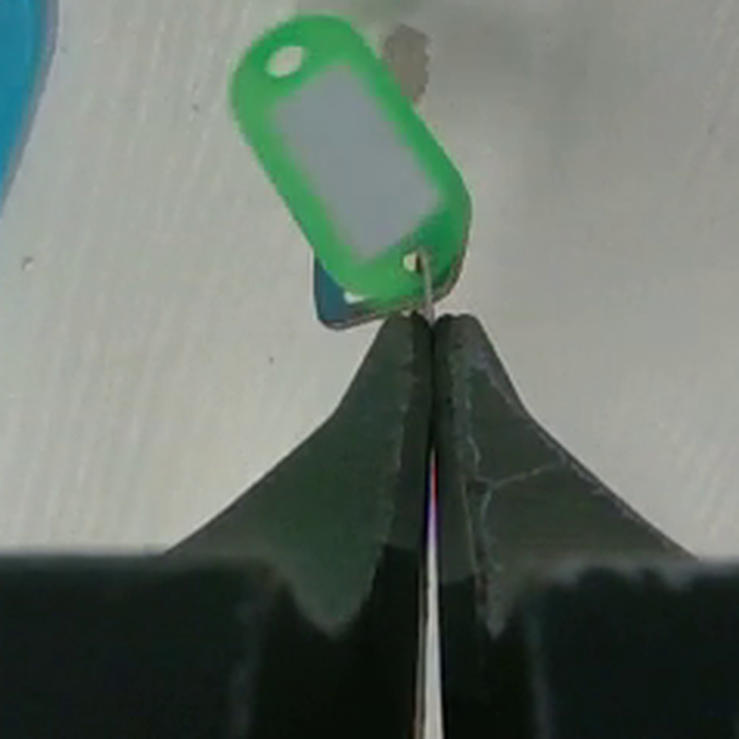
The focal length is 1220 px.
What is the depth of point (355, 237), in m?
0.152
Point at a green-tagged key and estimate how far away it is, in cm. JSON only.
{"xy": [371, 187], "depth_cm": 15.2}
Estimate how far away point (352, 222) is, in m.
0.152
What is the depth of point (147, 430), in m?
0.229
